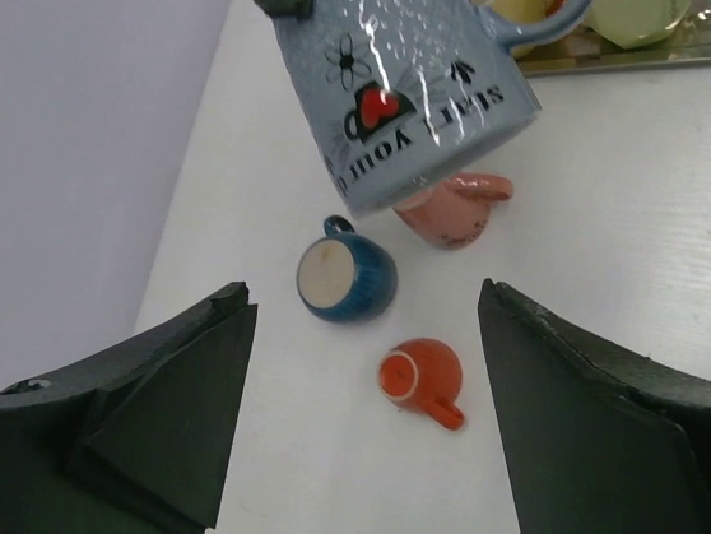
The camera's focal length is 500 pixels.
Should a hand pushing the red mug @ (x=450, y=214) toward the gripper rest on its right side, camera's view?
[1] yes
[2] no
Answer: 1
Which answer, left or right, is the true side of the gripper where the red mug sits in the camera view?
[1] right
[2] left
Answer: 1
